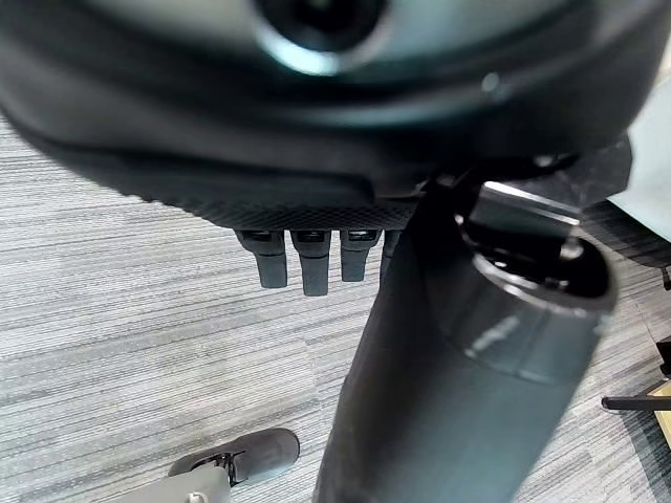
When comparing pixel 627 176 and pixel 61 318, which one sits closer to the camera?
pixel 627 176

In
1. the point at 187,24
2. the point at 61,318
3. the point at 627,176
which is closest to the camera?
the point at 187,24

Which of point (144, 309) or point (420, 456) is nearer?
point (420, 456)

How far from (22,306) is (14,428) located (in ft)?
0.581

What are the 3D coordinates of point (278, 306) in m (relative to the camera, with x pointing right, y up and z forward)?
(-0.131, -0.076, 0.583)

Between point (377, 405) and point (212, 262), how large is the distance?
0.566 meters

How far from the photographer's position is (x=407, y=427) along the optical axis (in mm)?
62

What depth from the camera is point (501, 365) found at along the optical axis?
4.9 cm

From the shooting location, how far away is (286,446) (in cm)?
49.4

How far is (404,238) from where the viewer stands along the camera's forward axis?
2.53 inches

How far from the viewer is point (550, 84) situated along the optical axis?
47 millimetres

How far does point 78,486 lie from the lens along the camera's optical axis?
1.498 ft

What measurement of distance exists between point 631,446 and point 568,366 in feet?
3.404

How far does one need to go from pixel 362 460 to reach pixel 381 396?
0.77 inches

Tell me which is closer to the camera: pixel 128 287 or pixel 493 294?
pixel 493 294

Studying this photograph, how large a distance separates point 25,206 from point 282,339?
47.3cm

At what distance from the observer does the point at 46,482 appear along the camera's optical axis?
44.9 centimetres

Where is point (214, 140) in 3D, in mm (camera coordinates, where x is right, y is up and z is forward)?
(-22, 20, 52)

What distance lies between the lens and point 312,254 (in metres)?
0.136

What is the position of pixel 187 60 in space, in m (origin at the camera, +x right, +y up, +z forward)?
(-0.022, 0.028, 0.043)

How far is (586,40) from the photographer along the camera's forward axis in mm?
43

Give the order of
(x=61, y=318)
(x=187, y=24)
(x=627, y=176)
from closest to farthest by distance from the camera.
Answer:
(x=187, y=24)
(x=627, y=176)
(x=61, y=318)

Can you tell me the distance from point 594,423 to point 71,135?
994 mm
